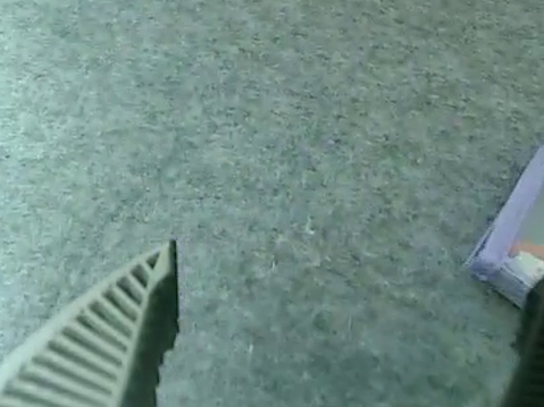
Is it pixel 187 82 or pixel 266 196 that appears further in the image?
pixel 187 82

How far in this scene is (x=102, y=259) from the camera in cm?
27.8

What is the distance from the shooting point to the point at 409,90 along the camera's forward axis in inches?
14.68

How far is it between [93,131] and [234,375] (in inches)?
5.86

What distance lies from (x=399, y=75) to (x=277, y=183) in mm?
120

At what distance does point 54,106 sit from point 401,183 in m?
0.195

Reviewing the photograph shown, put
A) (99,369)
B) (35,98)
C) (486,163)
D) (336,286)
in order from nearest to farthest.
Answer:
1. (99,369)
2. (336,286)
3. (35,98)
4. (486,163)

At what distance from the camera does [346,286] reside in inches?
11.54

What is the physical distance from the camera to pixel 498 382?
282mm

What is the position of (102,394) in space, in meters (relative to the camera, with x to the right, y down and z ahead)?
(-0.024, 0.027, 0.086)

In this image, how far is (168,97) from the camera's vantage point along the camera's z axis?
337 mm

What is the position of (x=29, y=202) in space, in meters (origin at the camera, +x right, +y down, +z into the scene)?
(-0.119, 0.000, 0.287)

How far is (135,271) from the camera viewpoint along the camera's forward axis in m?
0.117

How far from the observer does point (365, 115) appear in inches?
13.98

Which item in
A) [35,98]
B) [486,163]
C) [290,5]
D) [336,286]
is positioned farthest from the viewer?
[290,5]

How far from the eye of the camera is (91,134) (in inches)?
12.40

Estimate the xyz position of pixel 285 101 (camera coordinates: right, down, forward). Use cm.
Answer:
(0.8, -6.1, 35.1)

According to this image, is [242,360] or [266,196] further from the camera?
[266,196]

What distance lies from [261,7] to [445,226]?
0.186m

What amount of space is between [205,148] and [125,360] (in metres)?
0.235

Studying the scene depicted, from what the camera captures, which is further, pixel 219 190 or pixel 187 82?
pixel 187 82

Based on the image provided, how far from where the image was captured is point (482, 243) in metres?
0.309

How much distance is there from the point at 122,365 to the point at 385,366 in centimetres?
20.3
